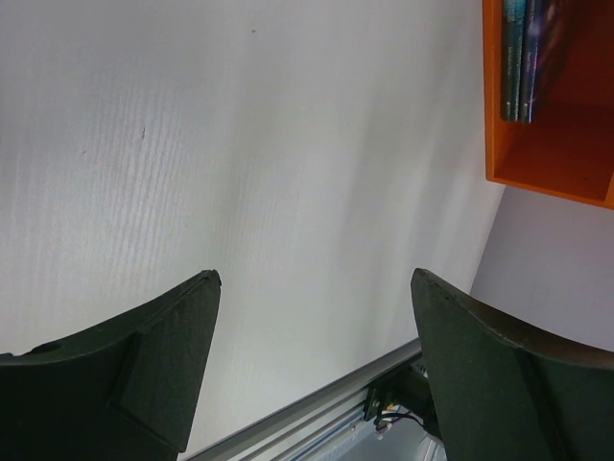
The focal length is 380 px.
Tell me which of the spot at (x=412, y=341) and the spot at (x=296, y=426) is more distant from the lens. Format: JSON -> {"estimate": "spot at (x=412, y=341)"}
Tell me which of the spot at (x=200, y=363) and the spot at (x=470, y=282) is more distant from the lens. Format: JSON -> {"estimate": "spot at (x=470, y=282)"}
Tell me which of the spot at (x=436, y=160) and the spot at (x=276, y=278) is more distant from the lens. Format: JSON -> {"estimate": "spot at (x=436, y=160)"}
